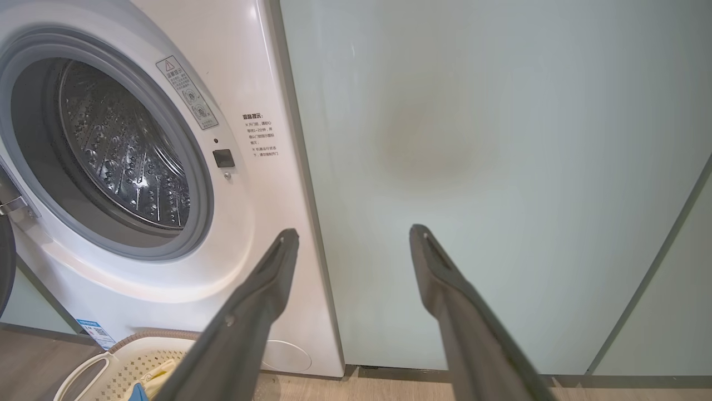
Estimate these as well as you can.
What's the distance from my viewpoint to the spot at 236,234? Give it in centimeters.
38.4 centimeters
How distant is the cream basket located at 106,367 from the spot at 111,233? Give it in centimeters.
25.0 centimeters
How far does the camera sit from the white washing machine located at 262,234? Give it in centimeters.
35.5 centimeters
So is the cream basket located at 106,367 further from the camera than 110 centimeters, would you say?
no
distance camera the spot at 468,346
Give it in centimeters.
6.4 centimeters
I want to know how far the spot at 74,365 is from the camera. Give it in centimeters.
63.1 centimeters
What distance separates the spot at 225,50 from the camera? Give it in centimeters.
24.8 centimeters
